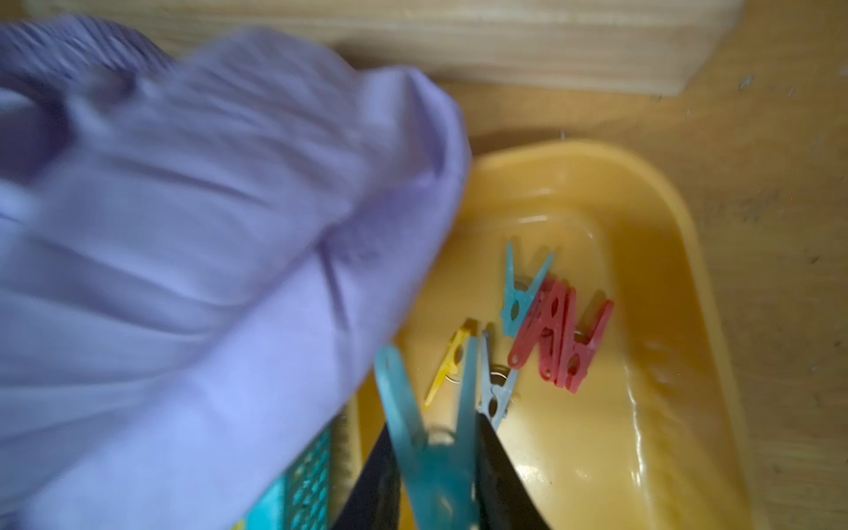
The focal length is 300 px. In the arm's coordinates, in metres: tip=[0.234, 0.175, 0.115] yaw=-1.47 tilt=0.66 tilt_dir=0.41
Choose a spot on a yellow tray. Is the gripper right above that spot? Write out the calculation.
Yellow tray: at (642, 414)
Spot straight below the gripper: (431, 431)
Offset right in the picture ≈ 0.097 m
Offset up in the picture ≈ -0.015 m (measured in the arm's xy plane; from this camera angle, the point appears above the landing spot)
Picture right, in the arm's axes = (cos(yaw), sin(yaw)) = (cos(-1.47), sin(-1.47)) = (0.101, -0.995)
Picture up, in the arm's axes = (-sin(yaw), cos(yaw)) = (0.995, 0.101)
Move = offset right · picture right + offset up · picture up = 0.097 · (0.101, -0.995) + (-0.015) · (0.995, 0.101) = (-0.005, -0.098) m
Goal = tip + move = (0.234, 0.175) + (-0.005, -0.098) = (0.229, 0.077) m
Distance to move = √((-0.005)² + (-0.098)²) = 0.098 m
Lined up (within 0.02 m)? 0.098 ≥ 0.02, so no
